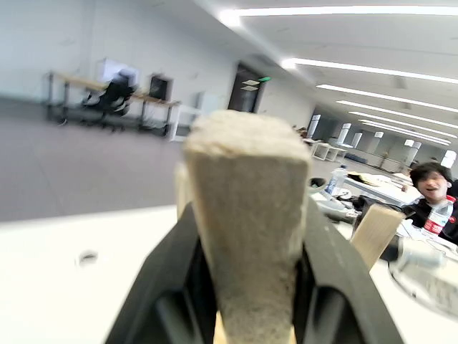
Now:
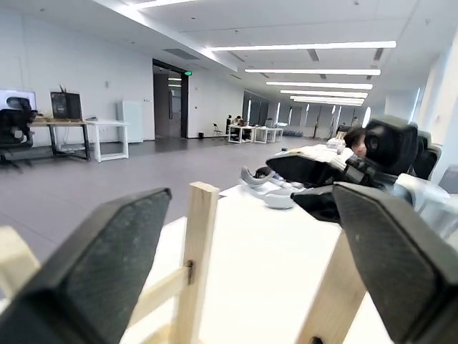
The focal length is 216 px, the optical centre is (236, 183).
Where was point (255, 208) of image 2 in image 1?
hidden
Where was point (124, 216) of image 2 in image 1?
moved
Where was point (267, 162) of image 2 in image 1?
moved
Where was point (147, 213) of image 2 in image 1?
moved
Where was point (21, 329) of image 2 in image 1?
on the gripper
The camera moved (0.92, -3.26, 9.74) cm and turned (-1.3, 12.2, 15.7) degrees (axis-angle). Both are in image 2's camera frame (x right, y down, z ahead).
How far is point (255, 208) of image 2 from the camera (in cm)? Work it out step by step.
Match in image 1: hidden, so can't triangulate
Depth ≈ 76.6 cm
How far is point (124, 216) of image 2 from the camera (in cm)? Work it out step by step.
Match in image 1: it moved, so can't triangulate
Depth ≈ 6.4 cm
